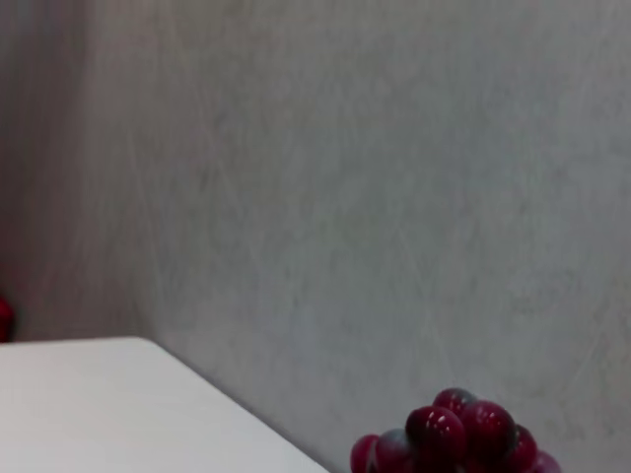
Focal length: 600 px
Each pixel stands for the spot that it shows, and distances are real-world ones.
### What is the direct line distance between the spot at pixel <188, 95> and the spot at pixel <189, 234>? Round it.
21 centimetres

### i need the depth for the spot at pixel <340, 428>
Round it.
69 centimetres

### Is the spot at pixel <572, 346> or is the spot at pixel <188, 95> the farther one from the camera?
The spot at pixel <188, 95>

